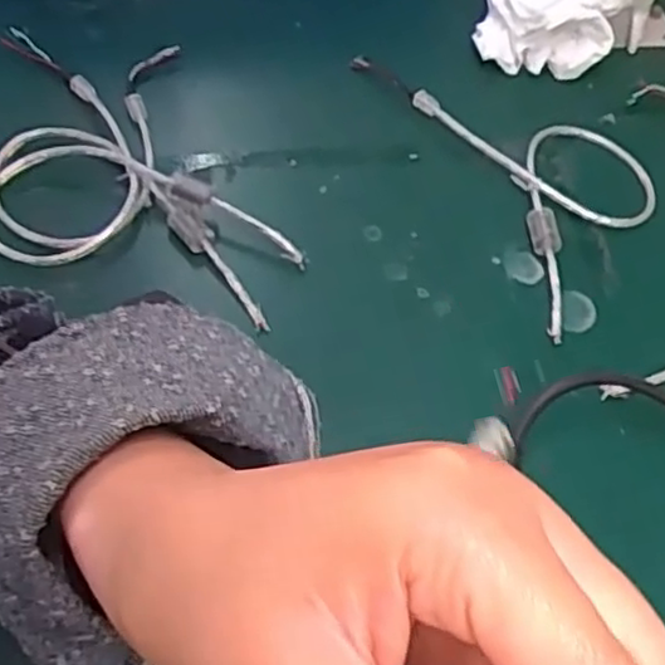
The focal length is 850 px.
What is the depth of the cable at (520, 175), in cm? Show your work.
Opposite edges: (353, 60), (561, 344)
True span ~ 21.5 cm
Apparent span = sqrt((561 - 353)**2 + (344 - 60)**2) = 352 px
Depth = focal length * true span / apparent span = 850 * 21.5 / 352 = 51.9 cm
